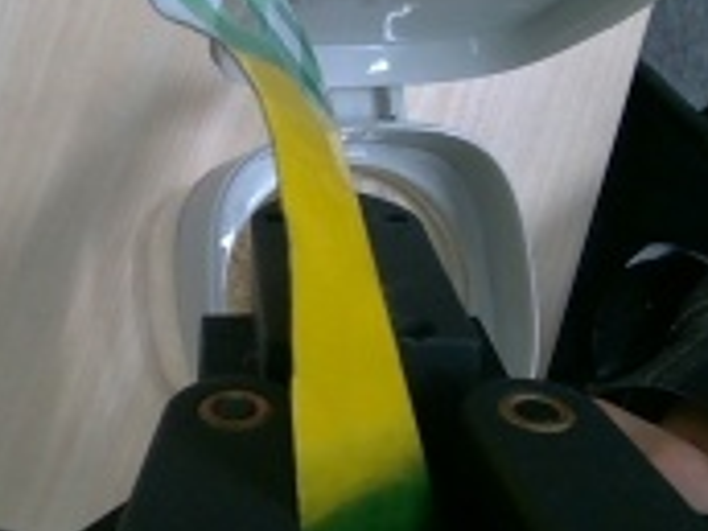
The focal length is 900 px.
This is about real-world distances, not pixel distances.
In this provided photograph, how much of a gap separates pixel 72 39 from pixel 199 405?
0.228 metres

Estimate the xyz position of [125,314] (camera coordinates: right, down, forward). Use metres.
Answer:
(-0.073, 0.016, 0.278)

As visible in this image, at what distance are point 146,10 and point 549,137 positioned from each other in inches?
5.95

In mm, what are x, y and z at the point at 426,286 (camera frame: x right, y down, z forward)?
(7, 2, 98)

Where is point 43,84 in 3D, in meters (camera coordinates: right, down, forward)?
(-0.098, -0.057, 0.270)

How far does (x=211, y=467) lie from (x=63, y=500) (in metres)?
0.224

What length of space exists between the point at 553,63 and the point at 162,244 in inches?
6.24

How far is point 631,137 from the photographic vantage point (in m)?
0.411

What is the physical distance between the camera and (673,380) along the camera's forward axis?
0.302 meters

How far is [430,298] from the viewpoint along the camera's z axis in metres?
0.096

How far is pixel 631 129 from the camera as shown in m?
0.411

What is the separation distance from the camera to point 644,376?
1.025ft

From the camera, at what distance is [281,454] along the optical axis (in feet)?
0.230

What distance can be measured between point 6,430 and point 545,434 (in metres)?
0.230

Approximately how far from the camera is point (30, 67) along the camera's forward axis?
0.883 ft

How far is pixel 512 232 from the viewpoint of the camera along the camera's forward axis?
0.210 m

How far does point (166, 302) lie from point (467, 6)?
148 mm

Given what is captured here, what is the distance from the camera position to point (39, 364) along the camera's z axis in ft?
0.880
